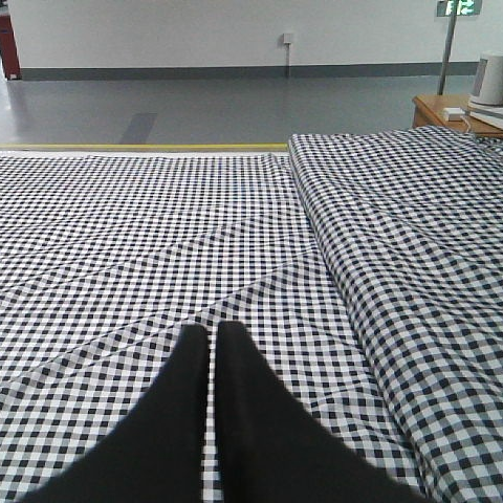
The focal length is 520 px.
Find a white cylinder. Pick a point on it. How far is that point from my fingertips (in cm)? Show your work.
Where the fingertips would meet: at (215, 360), depth ≈ 12.0 cm
White cylinder: at (495, 70), depth ≈ 181.0 cm
Ahead = object depth − fingertip depth = 181.0 − 12.0 = 169.0 cm
Right of the fingertips ≈ 97.2 cm
Down from the fingertips ≈ -59.1 cm
Total distance = √(ahead² + right² + down²) = √(169.0² + 97.2² + (-59.1)²) = 203.7 cm
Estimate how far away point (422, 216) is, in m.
0.980
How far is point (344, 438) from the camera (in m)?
0.632
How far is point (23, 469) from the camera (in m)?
0.607
